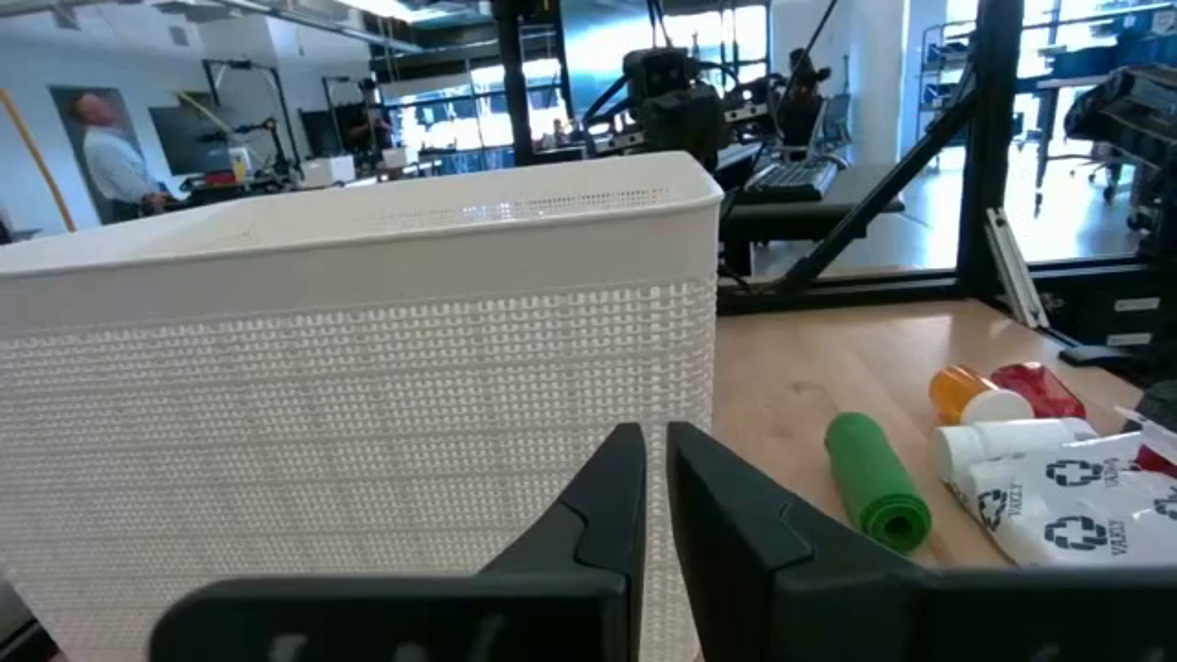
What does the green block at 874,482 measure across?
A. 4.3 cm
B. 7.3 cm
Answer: A
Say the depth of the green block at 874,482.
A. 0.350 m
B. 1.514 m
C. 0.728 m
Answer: A
